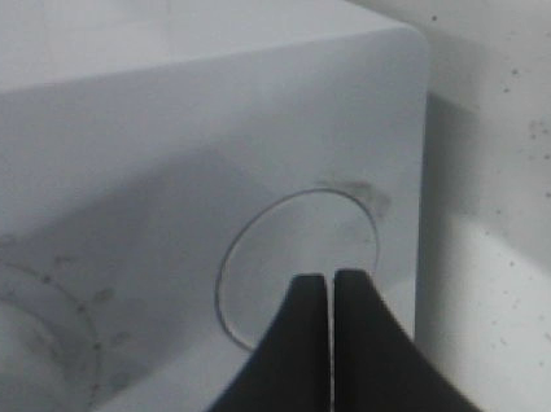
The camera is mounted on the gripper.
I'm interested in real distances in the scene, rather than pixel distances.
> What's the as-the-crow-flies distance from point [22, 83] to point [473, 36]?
8.9 centimeters
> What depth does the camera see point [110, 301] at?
11.2 centimeters
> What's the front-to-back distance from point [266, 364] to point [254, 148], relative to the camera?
2.5 centimeters
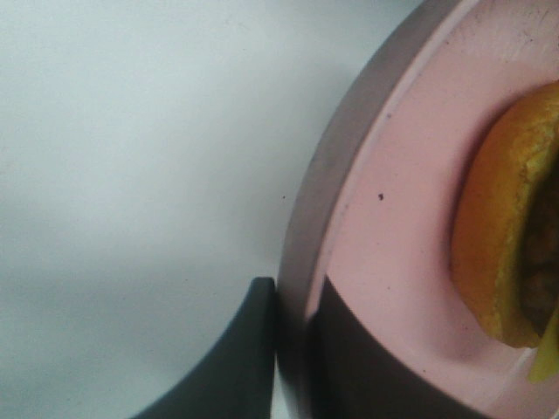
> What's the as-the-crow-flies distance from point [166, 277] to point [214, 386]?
15.4 centimeters
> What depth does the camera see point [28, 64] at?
16.2 centimeters
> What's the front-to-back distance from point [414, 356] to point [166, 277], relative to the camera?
6.6 centimeters
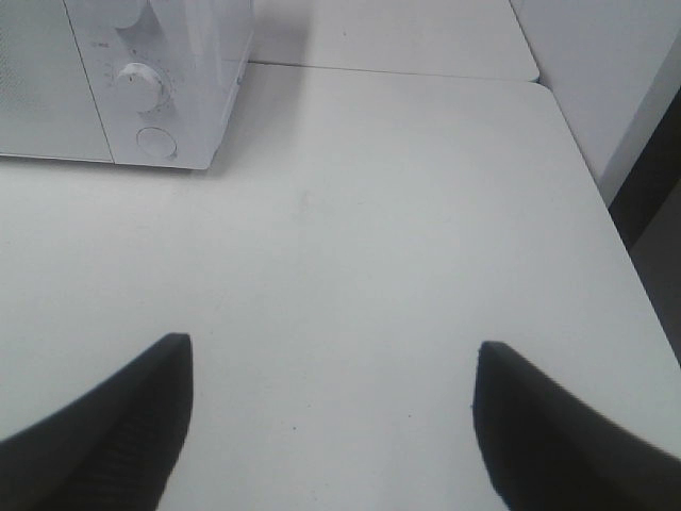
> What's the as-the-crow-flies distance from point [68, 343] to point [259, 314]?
13.9 centimeters
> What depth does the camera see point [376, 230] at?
49.2 centimeters
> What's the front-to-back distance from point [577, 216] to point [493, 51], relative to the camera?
22.2 centimeters
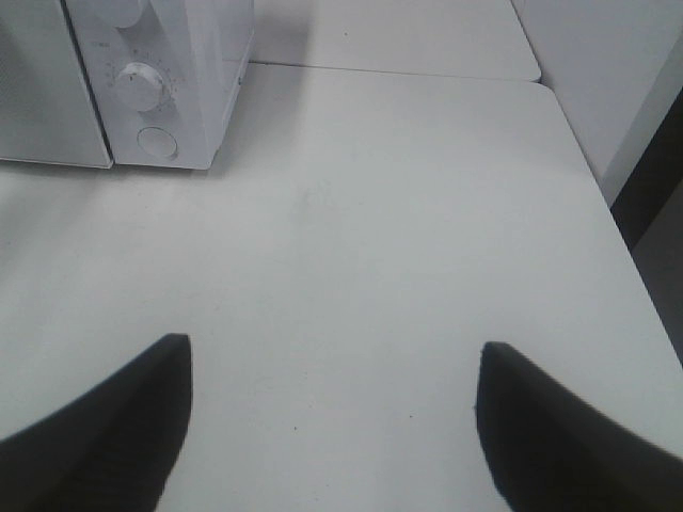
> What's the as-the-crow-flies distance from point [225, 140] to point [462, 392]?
36.0 centimeters
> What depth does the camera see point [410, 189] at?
53.6 centimeters
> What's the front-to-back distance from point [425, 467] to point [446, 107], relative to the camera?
29.8 centimeters
